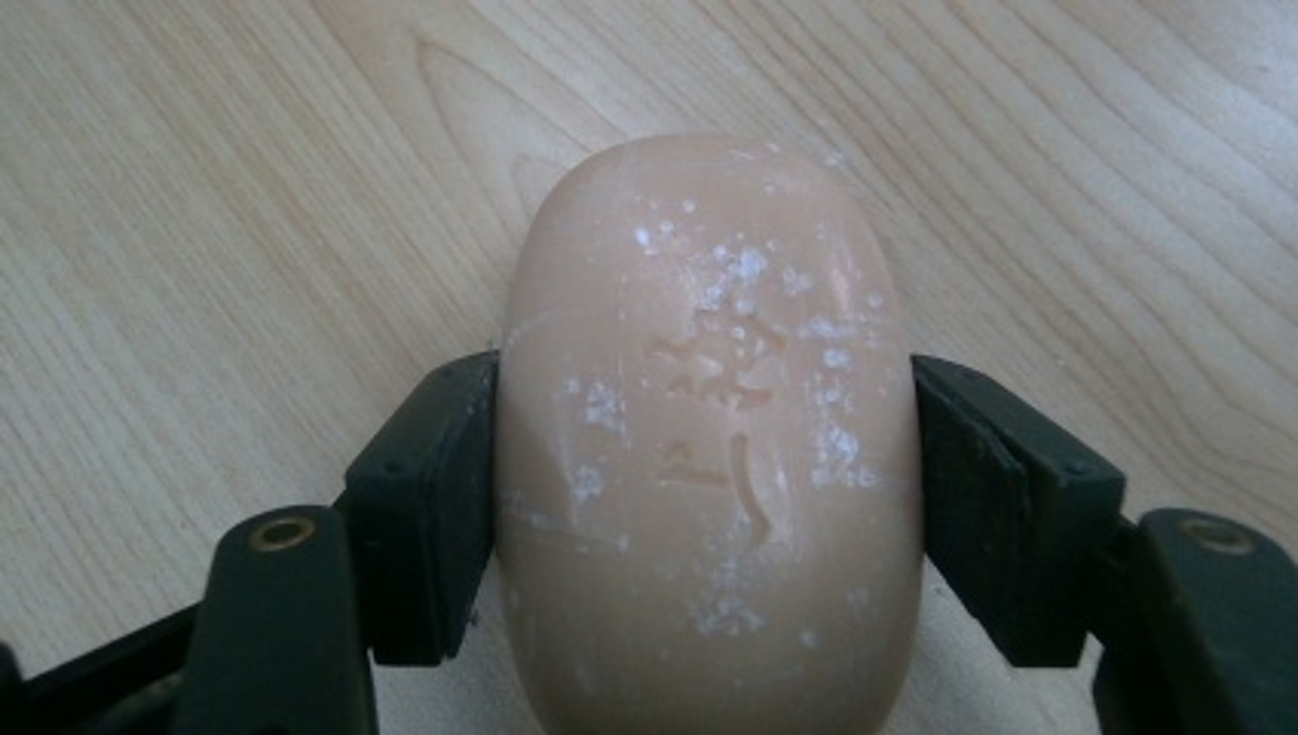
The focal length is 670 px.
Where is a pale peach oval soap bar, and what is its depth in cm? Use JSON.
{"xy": [708, 540], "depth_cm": 6.8}
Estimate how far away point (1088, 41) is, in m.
0.125
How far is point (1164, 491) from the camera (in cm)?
10.6
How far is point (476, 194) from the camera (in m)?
0.117
